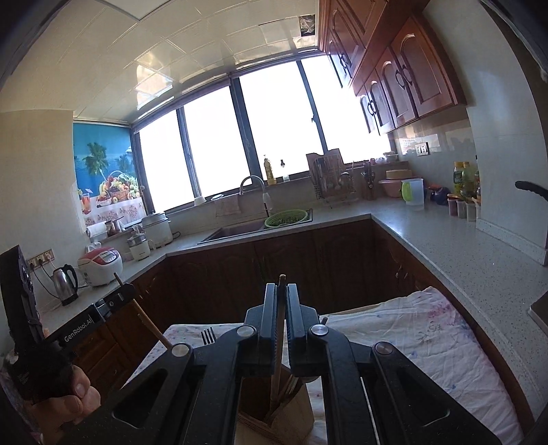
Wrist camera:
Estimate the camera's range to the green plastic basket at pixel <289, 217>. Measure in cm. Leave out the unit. 147.3
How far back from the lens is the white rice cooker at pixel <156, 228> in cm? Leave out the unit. 164.5
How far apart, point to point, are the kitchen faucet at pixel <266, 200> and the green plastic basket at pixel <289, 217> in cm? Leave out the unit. 25.4
